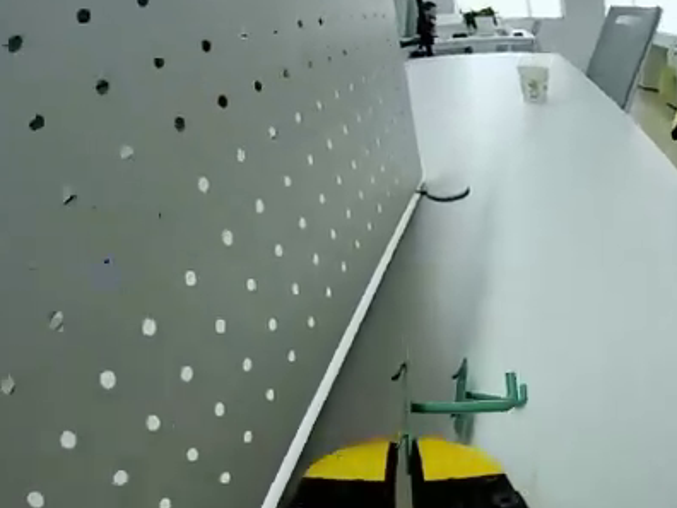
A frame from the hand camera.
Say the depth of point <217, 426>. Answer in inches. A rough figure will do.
6 inches
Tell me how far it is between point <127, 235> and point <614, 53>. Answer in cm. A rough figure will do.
109 centimetres
